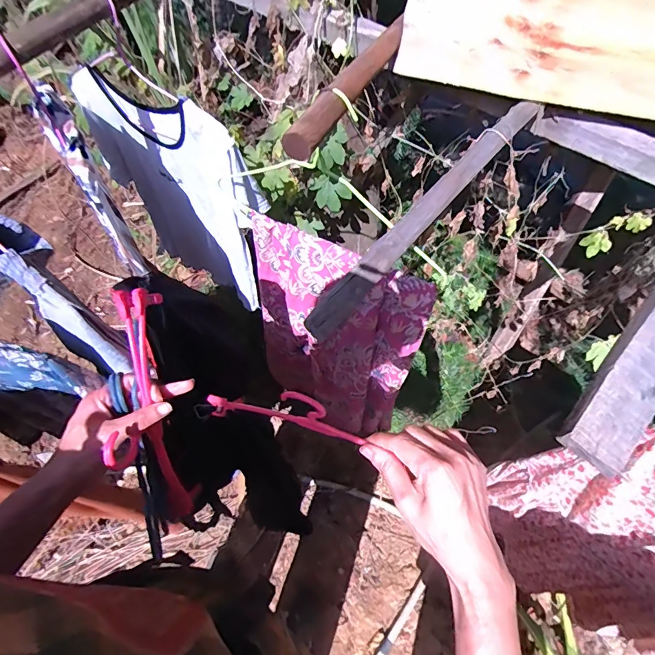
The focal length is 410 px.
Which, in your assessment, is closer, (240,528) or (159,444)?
(159,444)

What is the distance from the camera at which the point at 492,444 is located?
1499mm

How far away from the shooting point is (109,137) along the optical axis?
848 mm

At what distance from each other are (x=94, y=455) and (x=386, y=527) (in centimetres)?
112.1

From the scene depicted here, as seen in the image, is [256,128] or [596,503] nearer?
[596,503]

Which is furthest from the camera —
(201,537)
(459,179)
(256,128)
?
(201,537)

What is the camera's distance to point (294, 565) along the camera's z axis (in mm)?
1193

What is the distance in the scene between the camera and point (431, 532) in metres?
0.30

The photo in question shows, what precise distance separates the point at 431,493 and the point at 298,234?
473 mm

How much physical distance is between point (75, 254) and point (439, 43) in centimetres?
169.1

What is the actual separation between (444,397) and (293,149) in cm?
117.7

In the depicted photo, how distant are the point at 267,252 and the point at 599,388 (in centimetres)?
55.0

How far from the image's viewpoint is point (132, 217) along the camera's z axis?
1.85 m

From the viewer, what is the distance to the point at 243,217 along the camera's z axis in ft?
2.42

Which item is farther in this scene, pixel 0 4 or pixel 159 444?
pixel 0 4

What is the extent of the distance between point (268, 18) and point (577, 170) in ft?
2.24

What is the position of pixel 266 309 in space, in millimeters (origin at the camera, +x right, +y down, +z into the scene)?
(-136, -41, 908)

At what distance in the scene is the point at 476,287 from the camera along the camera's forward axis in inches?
34.84

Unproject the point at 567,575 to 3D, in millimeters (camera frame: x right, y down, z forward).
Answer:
(553, 571, 934)

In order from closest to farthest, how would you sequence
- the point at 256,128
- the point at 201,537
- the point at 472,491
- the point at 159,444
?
1. the point at 472,491
2. the point at 159,444
3. the point at 256,128
4. the point at 201,537

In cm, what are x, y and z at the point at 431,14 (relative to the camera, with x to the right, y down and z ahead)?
(14.9, -44.8, 58.1)

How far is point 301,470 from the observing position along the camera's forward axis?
131.4 cm

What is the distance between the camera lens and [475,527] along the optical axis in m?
0.29
